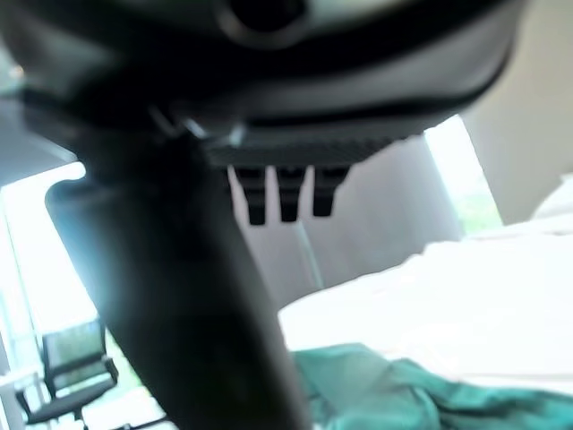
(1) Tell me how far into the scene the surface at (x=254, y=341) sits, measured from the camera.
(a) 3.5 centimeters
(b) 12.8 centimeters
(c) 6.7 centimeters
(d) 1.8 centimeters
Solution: (c) 6.7 centimeters
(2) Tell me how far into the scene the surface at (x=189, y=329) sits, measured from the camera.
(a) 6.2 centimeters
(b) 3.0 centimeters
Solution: (a) 6.2 centimeters
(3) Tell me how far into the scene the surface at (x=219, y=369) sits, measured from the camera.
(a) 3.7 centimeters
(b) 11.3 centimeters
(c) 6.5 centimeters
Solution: (c) 6.5 centimeters
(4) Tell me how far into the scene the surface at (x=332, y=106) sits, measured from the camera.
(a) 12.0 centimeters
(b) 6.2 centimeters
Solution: (b) 6.2 centimeters
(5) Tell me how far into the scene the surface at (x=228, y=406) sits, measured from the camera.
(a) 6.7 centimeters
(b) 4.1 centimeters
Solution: (a) 6.7 centimeters
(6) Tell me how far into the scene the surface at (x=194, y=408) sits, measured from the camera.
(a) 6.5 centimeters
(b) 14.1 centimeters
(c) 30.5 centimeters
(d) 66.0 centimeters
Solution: (a) 6.5 centimeters
